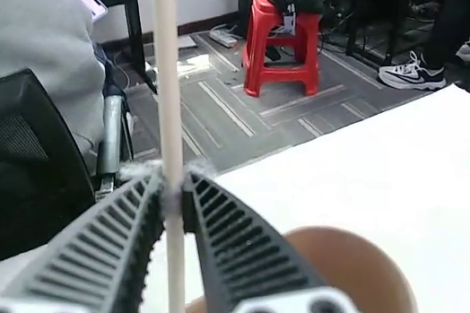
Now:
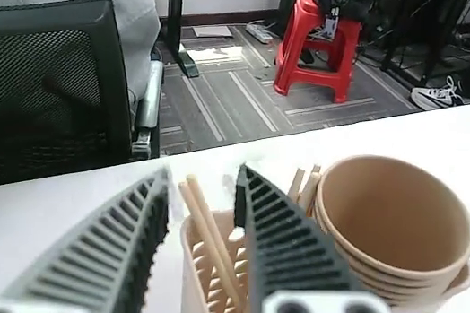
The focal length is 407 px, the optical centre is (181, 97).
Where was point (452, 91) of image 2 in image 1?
[417, 64]
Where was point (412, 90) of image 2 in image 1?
[378, 69]
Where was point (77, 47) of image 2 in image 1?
[8, 123]
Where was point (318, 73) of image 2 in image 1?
[286, 70]
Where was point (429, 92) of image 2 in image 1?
[395, 70]
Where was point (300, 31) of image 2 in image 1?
[261, 32]
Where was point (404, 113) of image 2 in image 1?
[374, 95]
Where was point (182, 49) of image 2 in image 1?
[148, 67]
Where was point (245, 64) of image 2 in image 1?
[213, 71]
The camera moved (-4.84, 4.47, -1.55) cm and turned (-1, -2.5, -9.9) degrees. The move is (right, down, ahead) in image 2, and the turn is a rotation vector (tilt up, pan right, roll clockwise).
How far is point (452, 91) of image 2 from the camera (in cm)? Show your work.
In image 1: (417, 64)
Lens distortion: small
With the camera's turn undone = (417, 64) rotated by (1, 2.5, 9.9) degrees = (444, 100)
Disparity in y = 100 - 91 = 9 px, too small to triangulate
Depth by eye ≈ 180.8 cm
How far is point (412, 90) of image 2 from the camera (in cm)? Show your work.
In image 1: (378, 69)
Lens distortion: small
With the camera's turn undone = (378, 69) rotated by (1, 2.5, 9.9) degrees = (403, 98)
Disparity in x = 403 - 412 = -9 px, too small to triangulate
Depth by eye ≈ 193.1 cm
